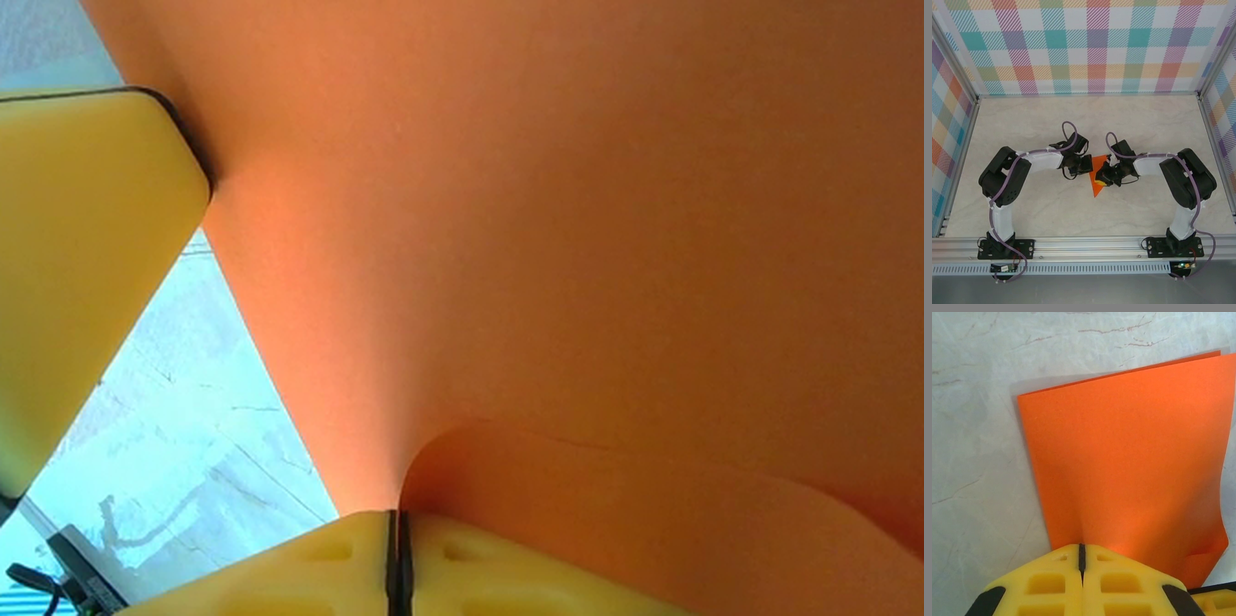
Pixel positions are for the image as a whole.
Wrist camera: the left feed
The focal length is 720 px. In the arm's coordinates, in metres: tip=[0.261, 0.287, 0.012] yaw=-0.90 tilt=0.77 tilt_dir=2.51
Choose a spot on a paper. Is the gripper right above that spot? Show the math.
Paper: pixel (582, 164)
Going straight down, the gripper lands at: (416, 532)
Gap right in the picture ≈ 0.016 m
Gap up in the picture ≈ 0.061 m
Picture right, in the arm's axes = (cos(yaw), sin(yaw)) = (cos(-0.90), sin(-0.90)) = (0.622, -0.783)
Picture up, in the arm's axes = (-sin(yaw), cos(yaw)) = (0.783, 0.622)
Move = gap right * picture right + gap up * picture up = 0.016 * (0.622, -0.783) + 0.061 * (0.783, 0.622) = (0.058, 0.025) m
New position = tip + move = (0.261, 0.287) + (0.058, 0.025) = (0.319, 0.312) m
Distance to move = sqrt(0.058^2 + 0.025^2) = 0.063 m
Lined up (within 0.02 m)? 0.063 >= 0.02, so no
